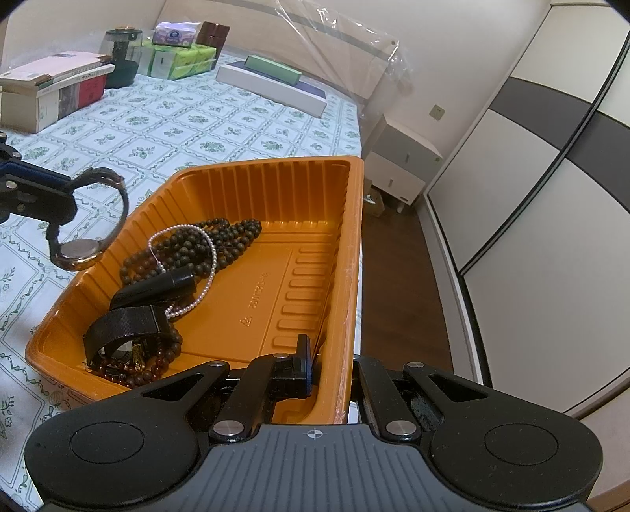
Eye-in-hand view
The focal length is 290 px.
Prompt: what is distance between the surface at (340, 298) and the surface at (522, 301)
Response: 1.109 m.

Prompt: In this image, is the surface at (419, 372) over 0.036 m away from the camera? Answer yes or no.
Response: Yes.

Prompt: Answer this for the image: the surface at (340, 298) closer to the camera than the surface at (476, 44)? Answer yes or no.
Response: Yes.

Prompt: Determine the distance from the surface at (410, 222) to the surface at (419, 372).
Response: 1.864 m.

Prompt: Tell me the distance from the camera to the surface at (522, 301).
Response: 0.910 m.

